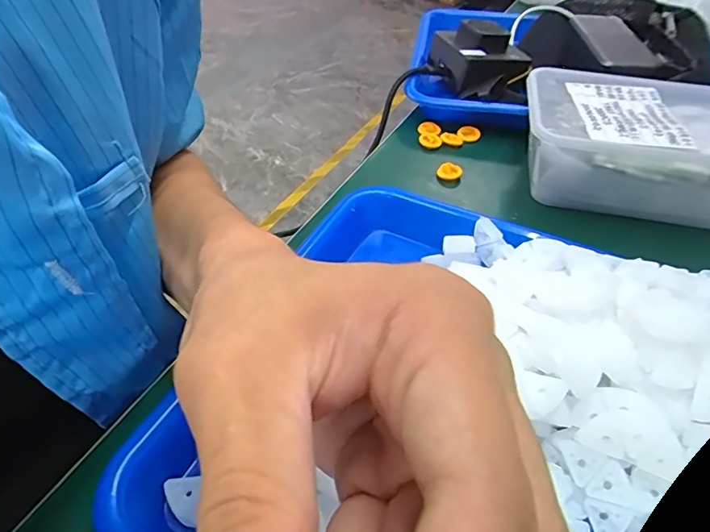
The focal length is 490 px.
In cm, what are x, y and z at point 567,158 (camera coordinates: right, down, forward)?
(14.4, -7.3, 33.2)

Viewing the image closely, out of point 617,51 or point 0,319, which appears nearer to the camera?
point 0,319

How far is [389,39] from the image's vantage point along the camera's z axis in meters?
2.361

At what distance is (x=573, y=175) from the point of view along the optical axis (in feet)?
1.134

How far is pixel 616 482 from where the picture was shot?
0.633ft

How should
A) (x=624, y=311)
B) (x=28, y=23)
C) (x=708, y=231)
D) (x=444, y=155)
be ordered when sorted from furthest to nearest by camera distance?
(x=444, y=155) > (x=708, y=231) > (x=624, y=311) > (x=28, y=23)

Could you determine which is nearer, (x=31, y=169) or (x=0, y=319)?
(x=31, y=169)

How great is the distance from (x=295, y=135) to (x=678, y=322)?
162.1cm

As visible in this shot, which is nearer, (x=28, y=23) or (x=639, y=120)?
(x=28, y=23)

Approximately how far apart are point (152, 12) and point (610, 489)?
0.268m

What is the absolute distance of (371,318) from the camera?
0.107m

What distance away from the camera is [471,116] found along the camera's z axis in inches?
17.05

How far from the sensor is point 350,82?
1.952 meters

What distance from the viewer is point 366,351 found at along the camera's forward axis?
106mm

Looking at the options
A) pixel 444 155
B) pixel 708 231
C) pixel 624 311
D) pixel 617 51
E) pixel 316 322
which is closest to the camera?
pixel 316 322

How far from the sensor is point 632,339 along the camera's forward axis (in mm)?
211

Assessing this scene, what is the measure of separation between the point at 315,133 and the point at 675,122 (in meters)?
1.447

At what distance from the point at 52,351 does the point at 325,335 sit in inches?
5.44

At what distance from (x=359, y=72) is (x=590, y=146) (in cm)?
177.8

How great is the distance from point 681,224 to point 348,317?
1.129 ft

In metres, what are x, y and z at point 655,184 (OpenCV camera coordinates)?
(0.206, -0.056, 0.335)

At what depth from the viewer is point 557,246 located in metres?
0.258

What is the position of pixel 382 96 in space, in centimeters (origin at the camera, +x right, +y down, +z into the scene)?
(10.4, -62.9, 182.7)
